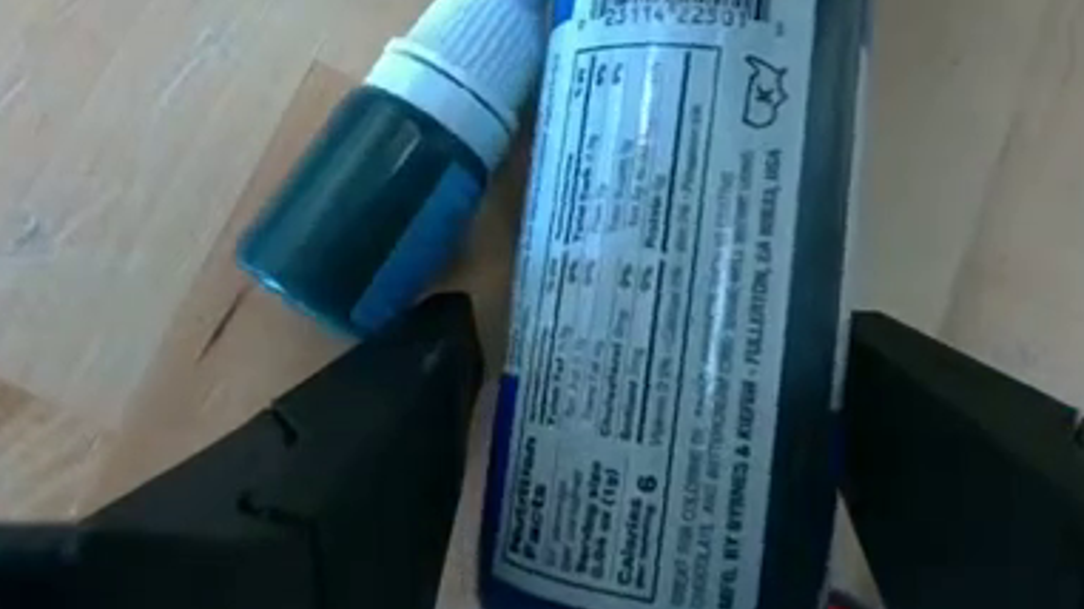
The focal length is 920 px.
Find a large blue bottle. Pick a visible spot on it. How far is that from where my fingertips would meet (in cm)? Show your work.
Where the fingertips would meet: pixel (648, 338), depth ≈ 11.0 cm
Large blue bottle: pixel (658, 485), depth ≈ 7.6 cm
Forward = object depth − fingertip depth = 7.6 − 11.0 = -3.4 cm
Right of the fingertips ≈ -0.2 cm
Down from the fingertips ≈ 0.6 cm
Distance = √(forward² + right² + down²) = √((-3.4)² + (-0.2)² + 0.6²) = 3.5 cm
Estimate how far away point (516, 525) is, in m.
0.080
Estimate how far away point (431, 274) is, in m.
0.097
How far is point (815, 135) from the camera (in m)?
0.082
